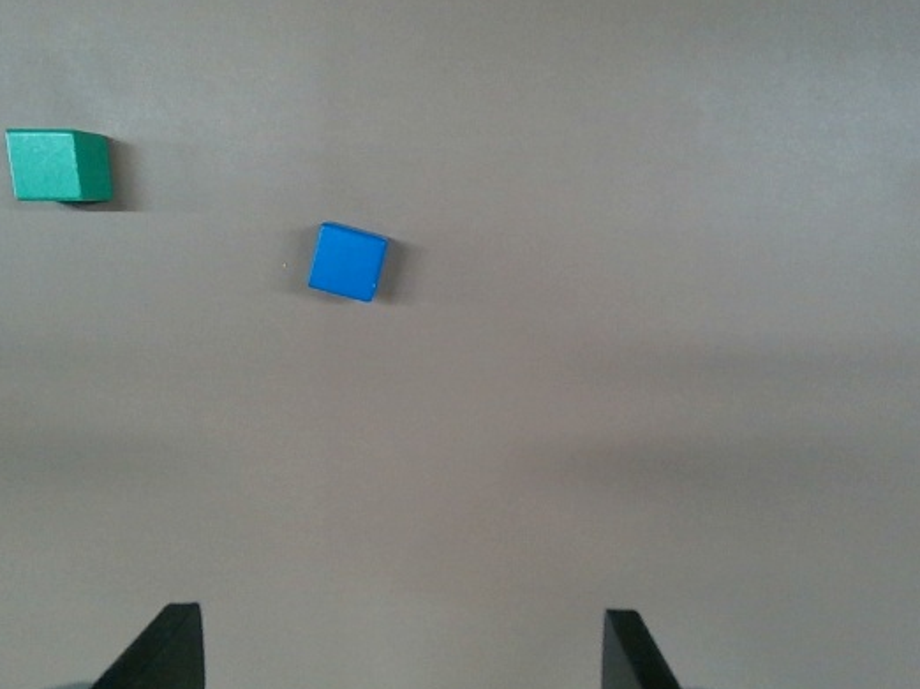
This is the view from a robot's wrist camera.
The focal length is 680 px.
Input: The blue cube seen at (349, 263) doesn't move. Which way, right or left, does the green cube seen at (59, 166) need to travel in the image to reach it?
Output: right
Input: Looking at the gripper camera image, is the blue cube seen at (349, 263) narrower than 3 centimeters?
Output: no
